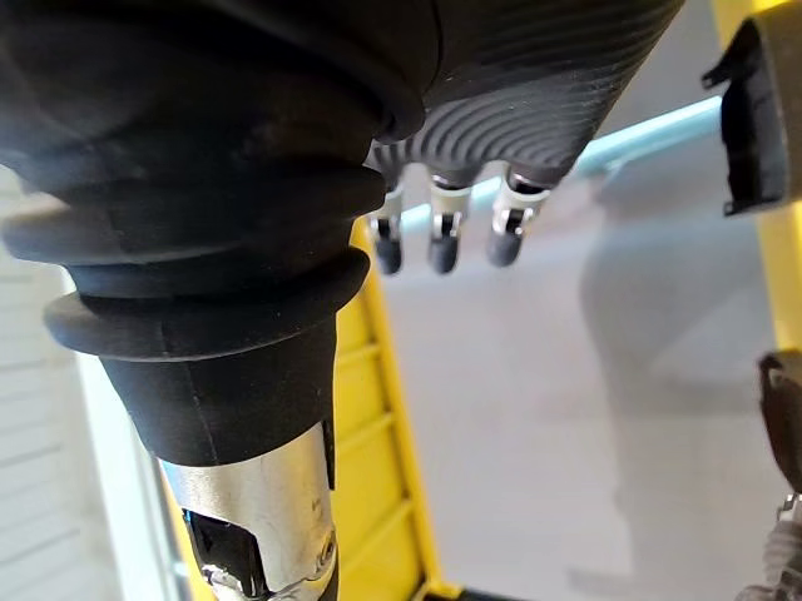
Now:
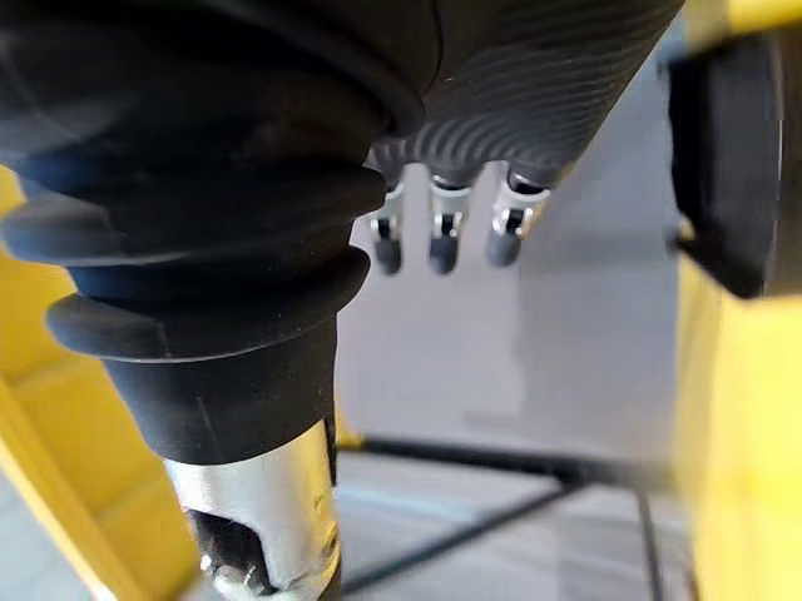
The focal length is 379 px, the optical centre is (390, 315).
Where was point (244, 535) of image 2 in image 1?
on the gripper
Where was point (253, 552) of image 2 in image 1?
on the gripper
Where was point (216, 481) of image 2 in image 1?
moved
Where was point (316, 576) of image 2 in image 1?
on the gripper
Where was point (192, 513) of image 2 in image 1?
on the gripper
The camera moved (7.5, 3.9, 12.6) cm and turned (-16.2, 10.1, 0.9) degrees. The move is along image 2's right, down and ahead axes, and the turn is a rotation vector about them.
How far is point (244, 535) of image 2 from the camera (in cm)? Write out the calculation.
Same point in image 1: it moves with the camera, so can't triangulate
Estimated depth ≈ 8.5 cm
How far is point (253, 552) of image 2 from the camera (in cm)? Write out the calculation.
Same point in image 1: it moves with the camera, so can't triangulate
Estimated depth ≈ 8.7 cm
